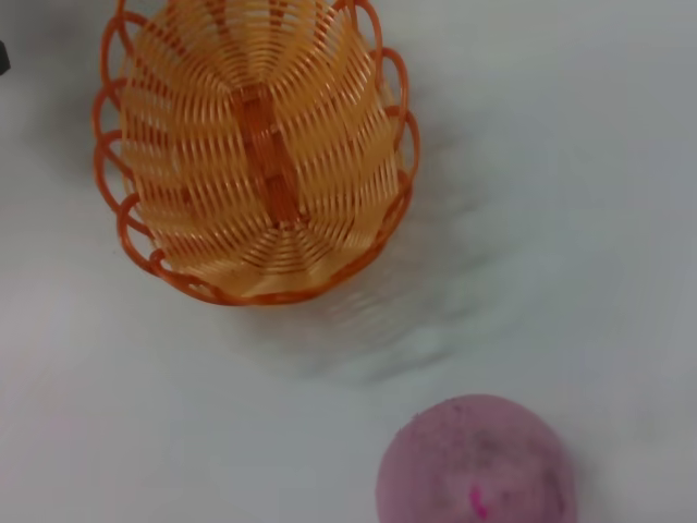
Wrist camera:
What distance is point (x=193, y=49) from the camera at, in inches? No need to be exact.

Around 12 inches.

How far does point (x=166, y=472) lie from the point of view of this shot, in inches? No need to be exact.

Around 10 inches.

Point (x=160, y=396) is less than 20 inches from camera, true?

Yes.

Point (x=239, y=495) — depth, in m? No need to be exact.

Around 0.24 metres.

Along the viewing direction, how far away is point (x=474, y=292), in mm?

Around 267 millimetres.

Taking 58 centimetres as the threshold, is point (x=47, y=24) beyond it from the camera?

No.

